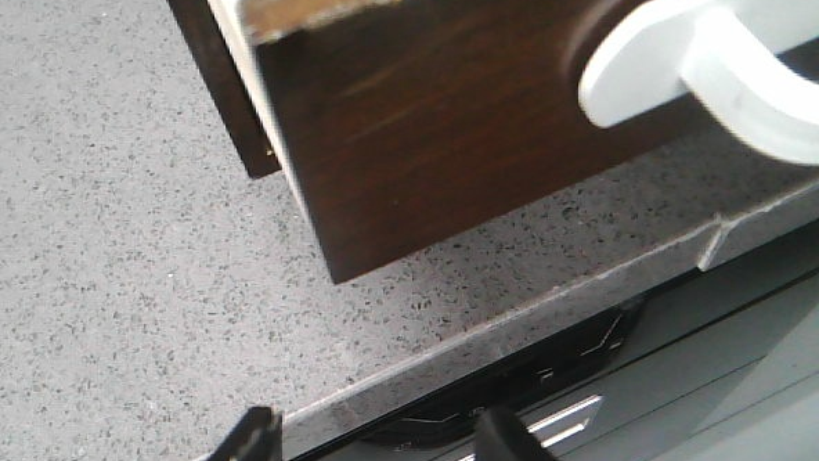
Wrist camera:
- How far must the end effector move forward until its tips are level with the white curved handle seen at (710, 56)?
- Roughly 2.2 cm.
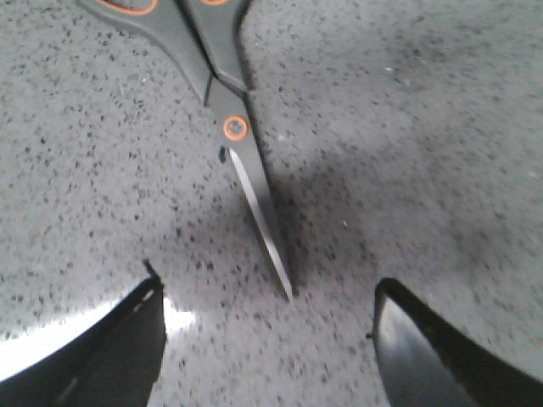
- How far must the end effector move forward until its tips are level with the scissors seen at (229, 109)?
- Roughly 9.4 cm.
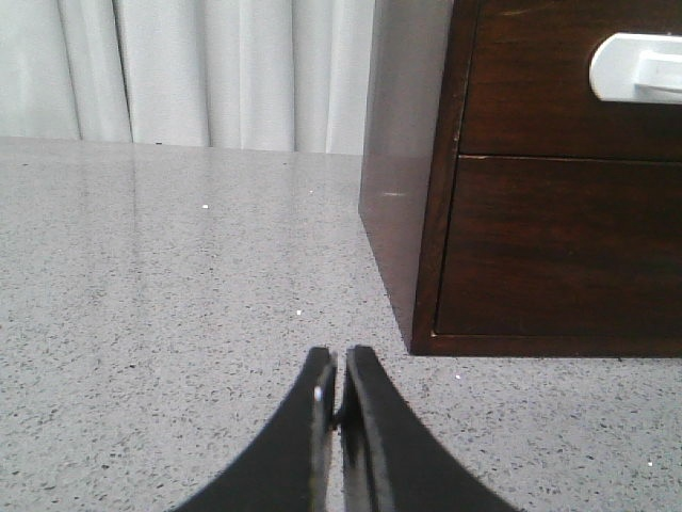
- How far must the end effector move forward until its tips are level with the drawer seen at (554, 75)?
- Roughly 15.5 cm.
